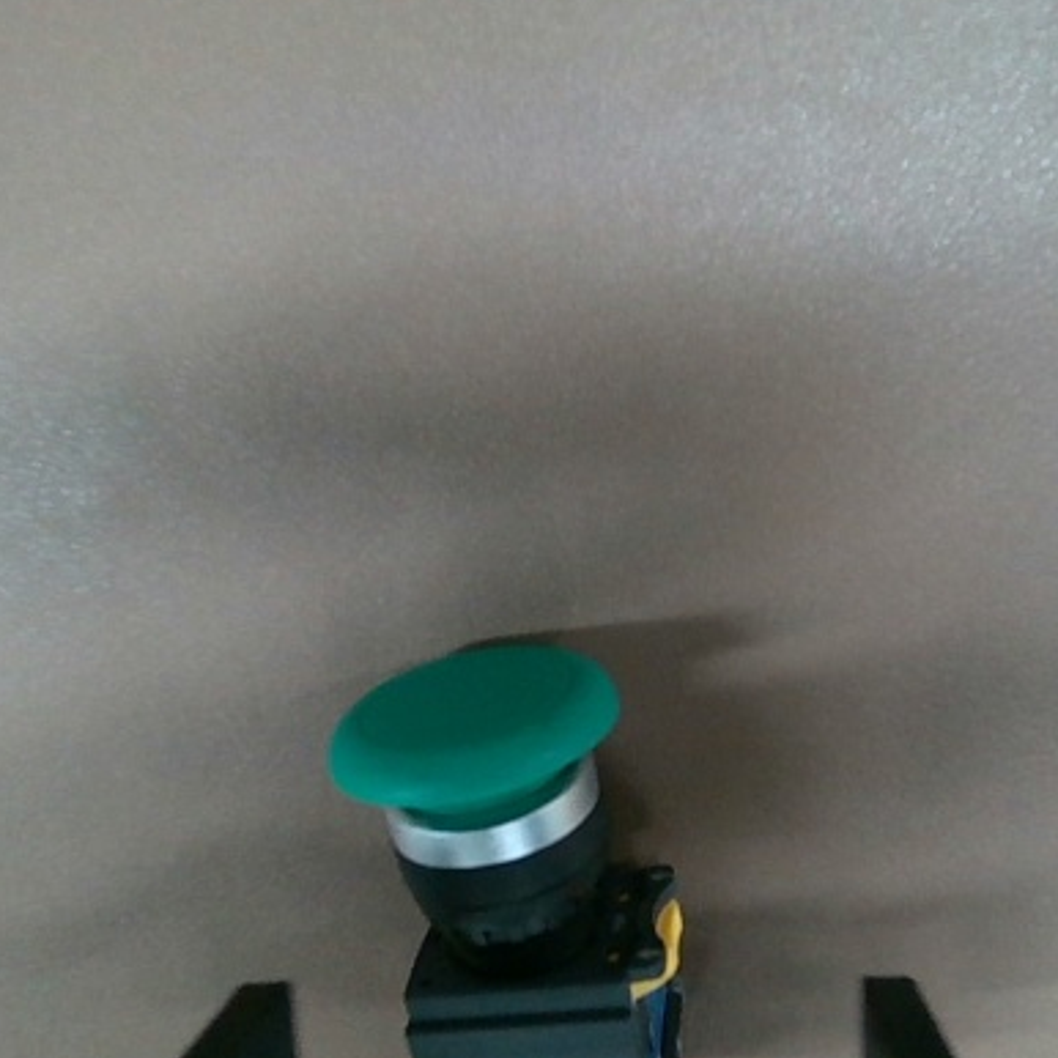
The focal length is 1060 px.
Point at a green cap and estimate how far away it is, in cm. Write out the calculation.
Position in the image: (472, 738)
Edge pixels: (332, 774), (616, 703)
Apparent size = √((616 − 332)² + (774 − 703)²) = 293 px
True size ≈ 3.9 cm
Depth = focal length × true size / apparent size = 1060 × 3.9 / 293 = 14.1 cm
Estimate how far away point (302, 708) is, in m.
0.163
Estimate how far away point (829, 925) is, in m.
0.165
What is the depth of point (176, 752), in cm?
16.8
